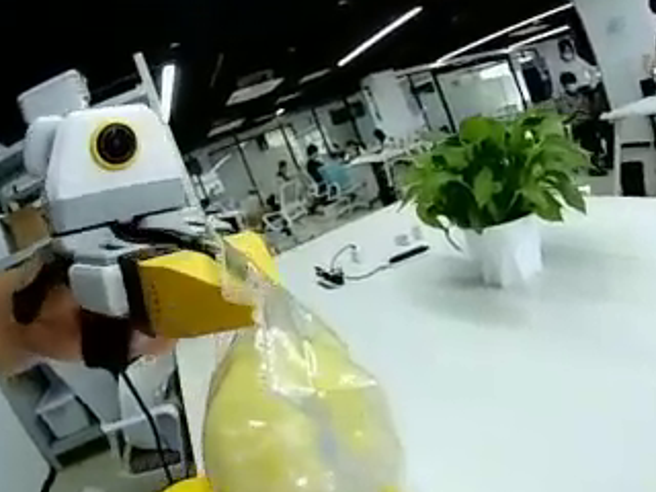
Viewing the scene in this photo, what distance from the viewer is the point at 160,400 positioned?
1223mm

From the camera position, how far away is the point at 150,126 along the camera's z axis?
8.30 inches

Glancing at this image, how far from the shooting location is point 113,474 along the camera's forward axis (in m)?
1.888

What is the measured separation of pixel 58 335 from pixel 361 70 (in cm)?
621.2

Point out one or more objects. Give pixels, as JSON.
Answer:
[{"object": "clear plastic bag", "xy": [304, 474]}]

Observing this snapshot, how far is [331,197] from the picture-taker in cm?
560.6

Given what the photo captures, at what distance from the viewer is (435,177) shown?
75.5 centimetres

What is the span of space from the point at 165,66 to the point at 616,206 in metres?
4.418

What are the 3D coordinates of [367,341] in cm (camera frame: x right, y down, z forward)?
(7.5, 17.4, 78.2)

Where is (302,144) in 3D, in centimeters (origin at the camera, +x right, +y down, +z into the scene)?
(-32.4, -135.6, 565.6)

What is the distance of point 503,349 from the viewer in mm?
589

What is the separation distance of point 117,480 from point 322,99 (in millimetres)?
5172

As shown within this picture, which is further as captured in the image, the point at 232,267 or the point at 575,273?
the point at 575,273

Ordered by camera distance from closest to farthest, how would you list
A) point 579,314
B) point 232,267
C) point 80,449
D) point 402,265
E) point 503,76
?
1. point 232,267
2. point 579,314
3. point 402,265
4. point 80,449
5. point 503,76

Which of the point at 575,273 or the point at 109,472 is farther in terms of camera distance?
the point at 109,472

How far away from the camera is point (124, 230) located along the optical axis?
0.677 ft

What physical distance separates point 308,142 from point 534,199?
5.201 metres

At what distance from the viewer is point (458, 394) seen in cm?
53.0
